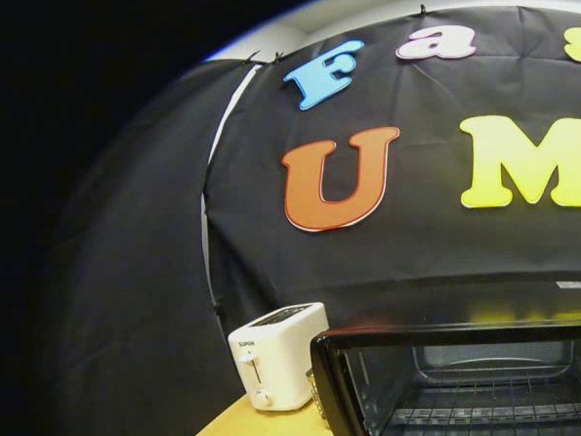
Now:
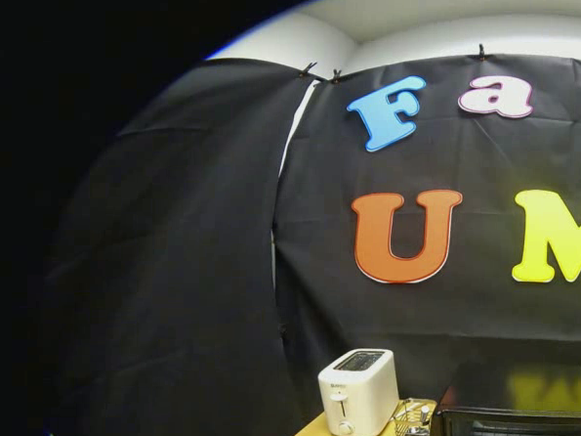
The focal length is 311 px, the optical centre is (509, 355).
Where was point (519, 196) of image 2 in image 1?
[465, 123]
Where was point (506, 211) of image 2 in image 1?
[450, 139]
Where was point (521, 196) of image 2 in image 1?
[467, 123]
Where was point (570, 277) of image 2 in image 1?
[532, 198]
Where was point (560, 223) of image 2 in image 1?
[514, 144]
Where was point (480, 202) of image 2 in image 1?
[421, 135]
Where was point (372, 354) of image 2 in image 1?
[299, 309]
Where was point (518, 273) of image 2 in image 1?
[468, 199]
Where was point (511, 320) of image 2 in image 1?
[463, 253]
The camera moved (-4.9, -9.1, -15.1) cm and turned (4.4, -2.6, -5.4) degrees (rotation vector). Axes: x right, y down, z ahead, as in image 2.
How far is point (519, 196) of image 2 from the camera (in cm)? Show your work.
In image 1: (465, 123)
Lens distortion: too large to triangulate
Depth by eye: about 69.4 cm
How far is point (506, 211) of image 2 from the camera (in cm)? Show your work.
In image 1: (450, 139)
Lens distortion: too large to triangulate
Depth by eye: about 70.3 cm
